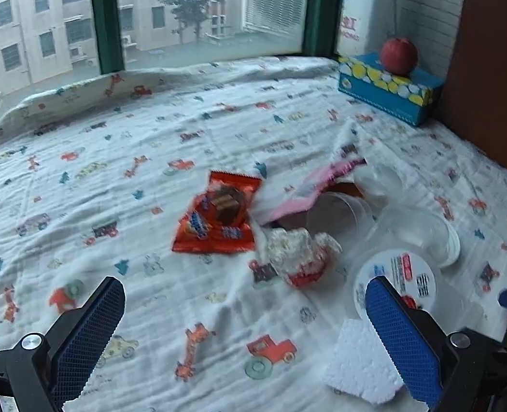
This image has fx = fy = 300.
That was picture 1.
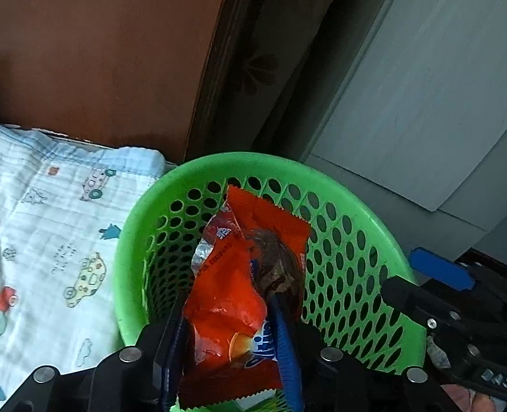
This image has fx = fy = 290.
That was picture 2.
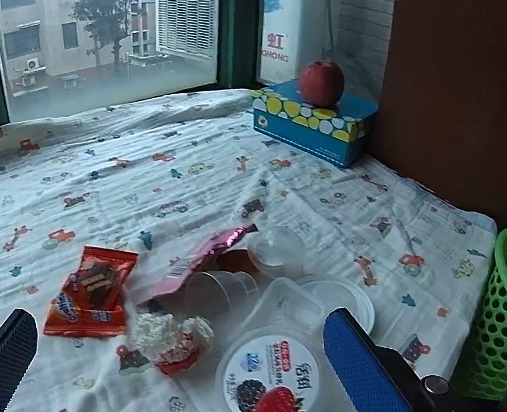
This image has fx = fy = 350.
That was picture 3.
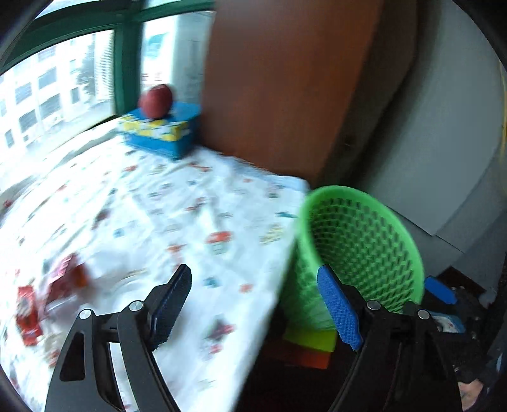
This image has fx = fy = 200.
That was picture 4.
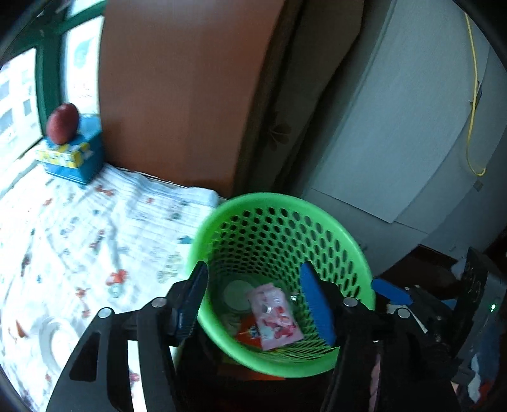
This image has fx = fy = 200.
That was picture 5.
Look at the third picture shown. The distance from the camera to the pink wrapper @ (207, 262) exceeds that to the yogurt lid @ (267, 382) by 8.5 cm.
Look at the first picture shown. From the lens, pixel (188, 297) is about 26.1 cm away.
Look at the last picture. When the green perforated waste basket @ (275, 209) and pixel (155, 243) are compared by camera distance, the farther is the green perforated waste basket @ (275, 209).
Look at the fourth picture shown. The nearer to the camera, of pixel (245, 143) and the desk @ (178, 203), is the desk @ (178, 203).
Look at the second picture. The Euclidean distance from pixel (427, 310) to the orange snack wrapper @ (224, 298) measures 11.2 cm.
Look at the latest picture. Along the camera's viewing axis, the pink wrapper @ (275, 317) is 33.4 cm out.
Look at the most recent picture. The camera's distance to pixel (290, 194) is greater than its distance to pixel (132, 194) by 38.2 cm.
